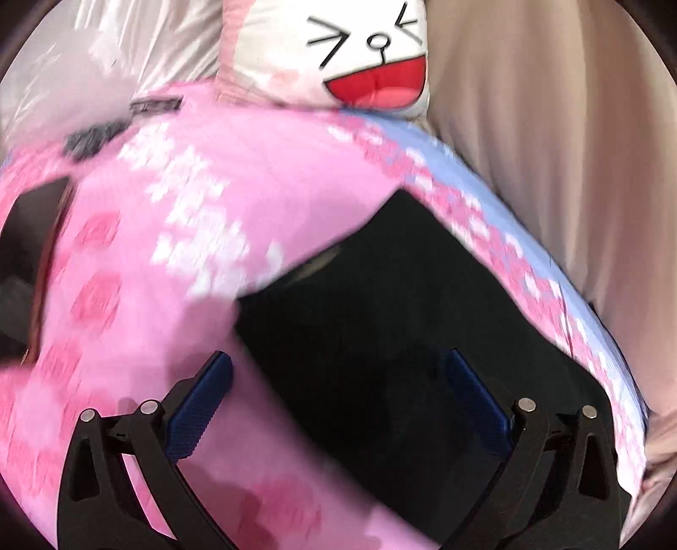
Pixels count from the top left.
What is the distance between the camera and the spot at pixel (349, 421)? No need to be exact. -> Maybe 11 cm.
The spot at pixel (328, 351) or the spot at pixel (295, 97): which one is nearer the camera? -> The spot at pixel (328, 351) is closer.
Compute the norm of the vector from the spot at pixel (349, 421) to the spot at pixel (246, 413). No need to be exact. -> About 5 cm, straight-line.
